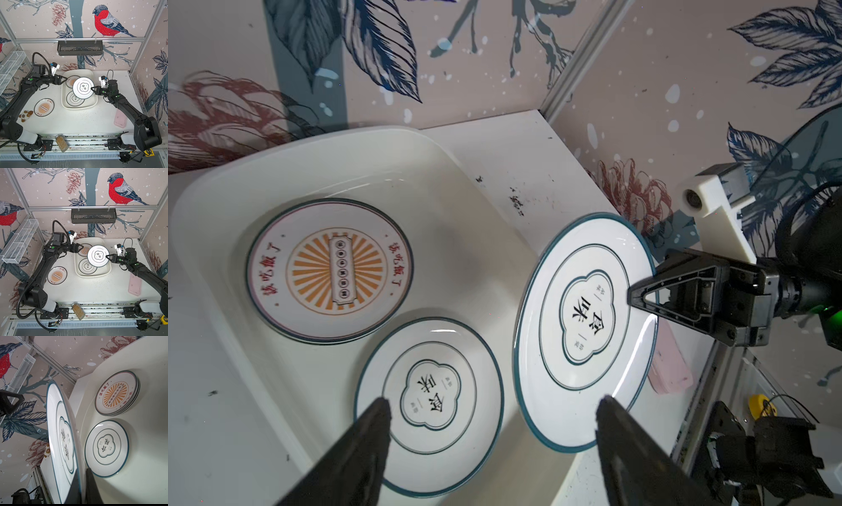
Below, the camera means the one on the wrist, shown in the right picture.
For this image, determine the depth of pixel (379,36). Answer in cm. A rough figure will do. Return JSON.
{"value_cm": 39}
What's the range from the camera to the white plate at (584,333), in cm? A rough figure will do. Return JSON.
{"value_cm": 24}
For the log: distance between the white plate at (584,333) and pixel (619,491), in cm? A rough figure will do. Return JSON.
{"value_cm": 16}
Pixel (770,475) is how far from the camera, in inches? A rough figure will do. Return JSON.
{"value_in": 17}
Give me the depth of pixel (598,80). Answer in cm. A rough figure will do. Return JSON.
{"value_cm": 72}
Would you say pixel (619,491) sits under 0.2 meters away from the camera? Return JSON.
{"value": true}
